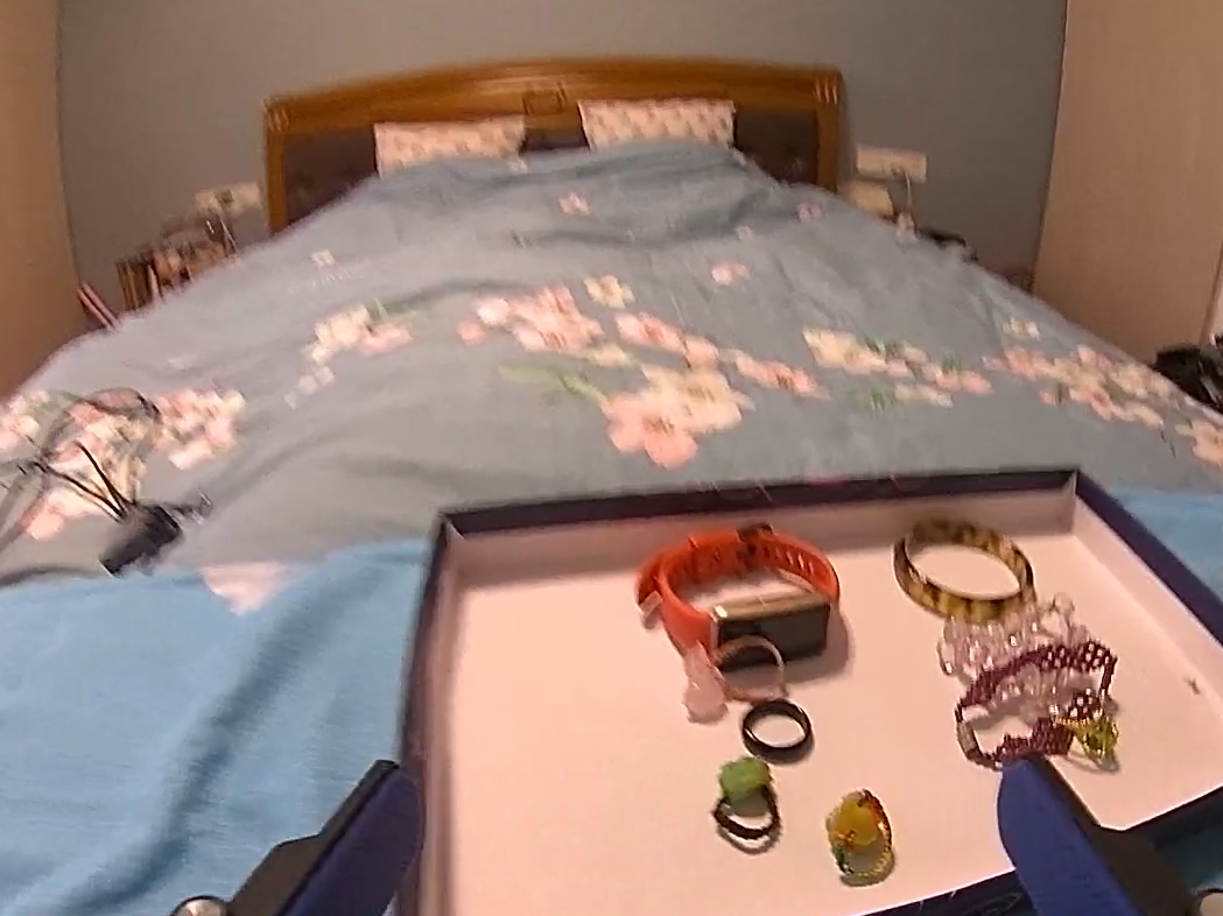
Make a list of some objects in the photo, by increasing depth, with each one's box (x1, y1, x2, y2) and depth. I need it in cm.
1. black ring: [712, 785, 781, 850], 18.8 cm
2. orange smartwatch: [635, 524, 841, 664], 24.1 cm
3. clear beaded bracelet: [939, 594, 1092, 682], 24.3 cm
4. yellow black bracelet: [893, 519, 1035, 625], 27.4 cm

